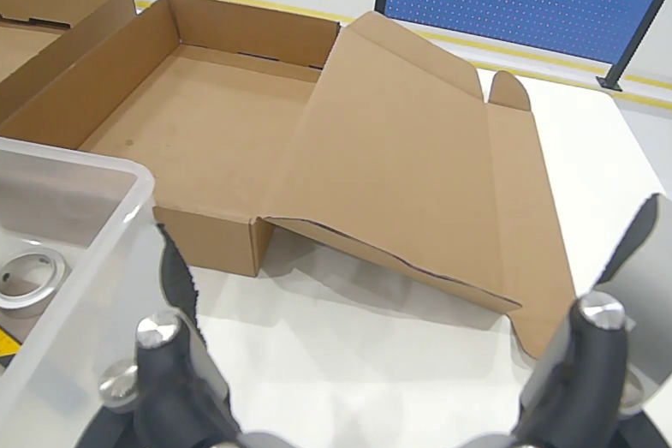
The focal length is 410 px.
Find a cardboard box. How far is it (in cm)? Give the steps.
Pixel: (383, 157)
Opposite edges: (57, 78), (555, 211)
Span in the image = √((555 - 57)² + (211 - 78)²) = 515 px
True span ≈ 47.9 cm
Distance = focal length · true span / span in the image = 410 · 47.9 / 515 = 38.1 cm
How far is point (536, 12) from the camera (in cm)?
228.9
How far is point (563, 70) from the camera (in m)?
2.426
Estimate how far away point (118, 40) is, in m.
0.406
